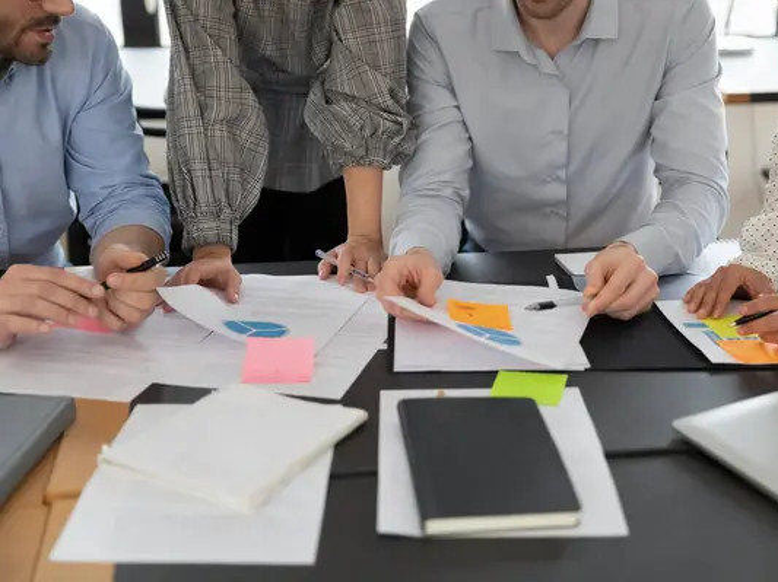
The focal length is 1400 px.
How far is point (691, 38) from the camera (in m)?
1.96
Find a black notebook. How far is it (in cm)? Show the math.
Location: (485, 467)
Edges: (402, 428), (580, 511)
Size in the image = √((580 − 402)² + (511 − 428)²) = 196 px
True size ≈ 17.4 cm
Distance from the camera = focal length × true size / size in the image = 1400 × 17.4 / 196 = 124.3 cm
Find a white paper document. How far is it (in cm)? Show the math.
Location: (187, 518)
Edges: (70, 515), (321, 521)
Size in the image = √((321 − 70)² + (521 − 515)²) = 251 px
True size ≈ 21.5 cm
Distance from the camera = focal length × true size / size in the image = 1400 × 21.5 / 251 = 119.9 cm
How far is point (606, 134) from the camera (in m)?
2.04
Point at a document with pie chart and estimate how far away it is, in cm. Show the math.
Location: (270, 308)
Edges: (161, 296), (358, 309)
Size in the image = √((358 − 161)² + (309 − 296)²) = 197 px
True size ≈ 23.1 cm
Distance from the camera = focal length × true size / size in the image = 1400 × 23.1 / 197 = 164.2 cm
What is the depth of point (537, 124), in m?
2.01
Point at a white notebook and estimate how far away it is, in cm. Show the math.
Location: (235, 445)
Edges: (104, 463), (367, 416)
Size in the image = √((367 − 104)² + (463 − 416)²) = 267 px
True size ≈ 24.6 cm
Distance from the camera = focal length × true size / size in the image = 1400 × 24.6 / 267 = 129.0 cm
